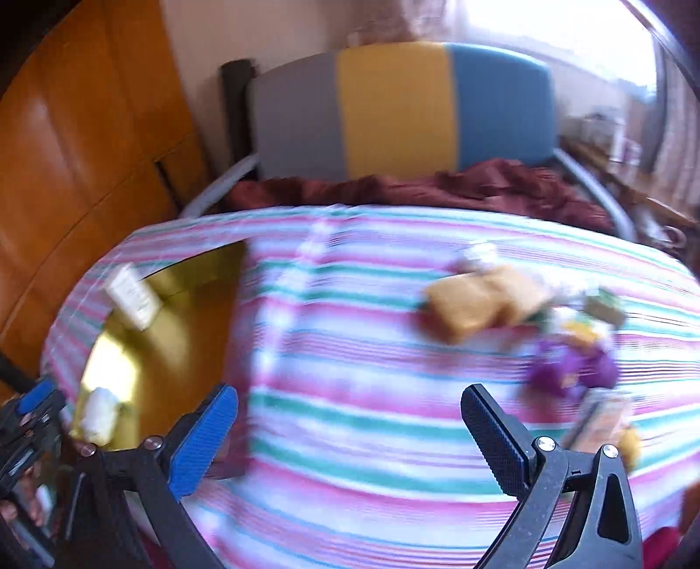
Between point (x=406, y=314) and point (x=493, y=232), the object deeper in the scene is point (x=493, y=232).
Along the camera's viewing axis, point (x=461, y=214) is 388 mm out.
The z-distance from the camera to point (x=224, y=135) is 1097 mm.
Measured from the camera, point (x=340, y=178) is 897 mm away.
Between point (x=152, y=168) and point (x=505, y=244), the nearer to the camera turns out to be point (x=505, y=244).
